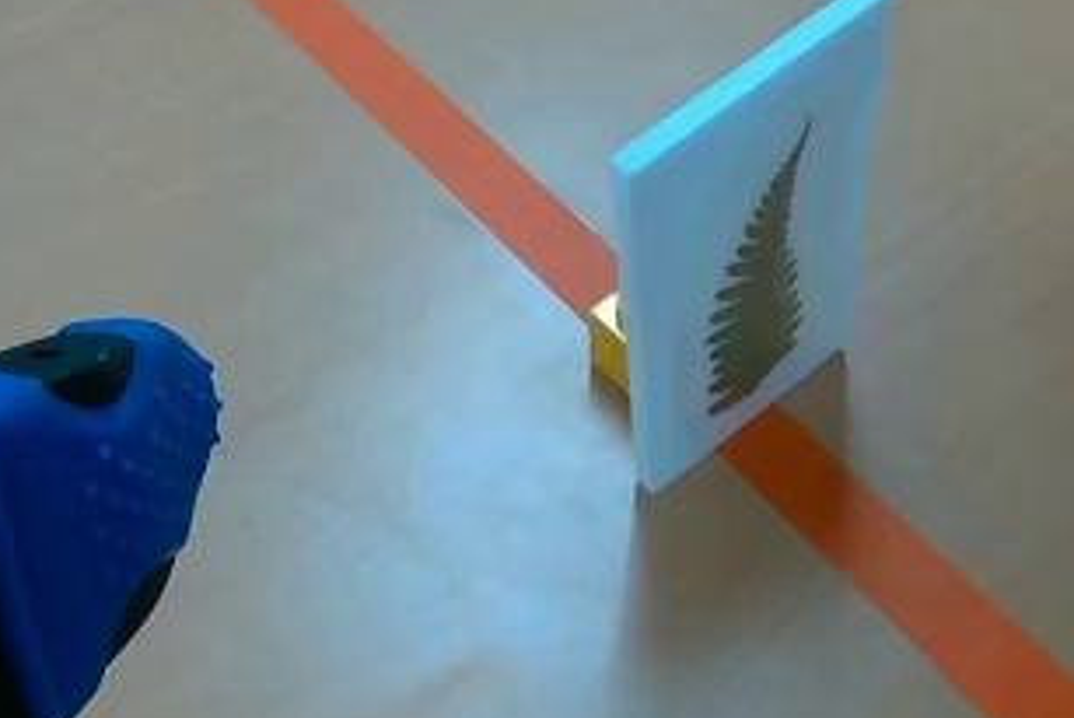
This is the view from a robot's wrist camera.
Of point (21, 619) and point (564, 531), point (564, 531) is lower.
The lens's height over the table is 0.274 metres.
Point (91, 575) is 0.184 metres above the table.
